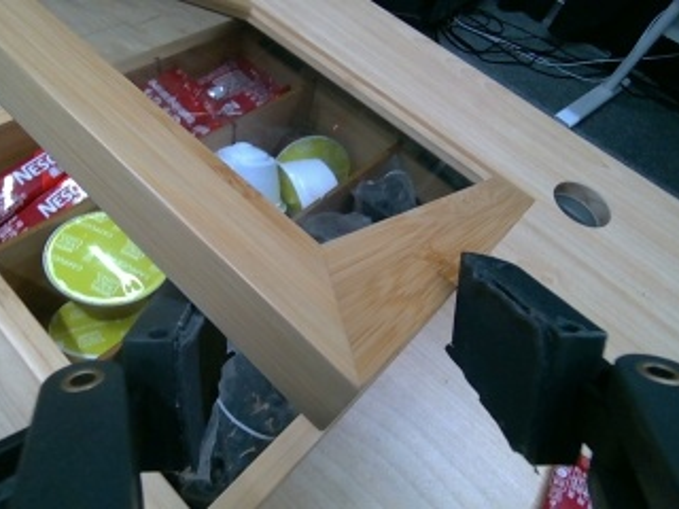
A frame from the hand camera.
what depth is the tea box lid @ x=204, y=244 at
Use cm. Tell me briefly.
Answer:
Close to 7.4 centimetres.
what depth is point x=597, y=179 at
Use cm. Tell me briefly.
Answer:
Close to 42.6 centimetres.
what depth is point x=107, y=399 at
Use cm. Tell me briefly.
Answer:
Close to 5.8 centimetres.
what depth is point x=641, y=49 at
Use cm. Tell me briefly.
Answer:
Close to 165.7 centimetres.
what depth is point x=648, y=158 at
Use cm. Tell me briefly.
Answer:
Close to 162.9 centimetres.
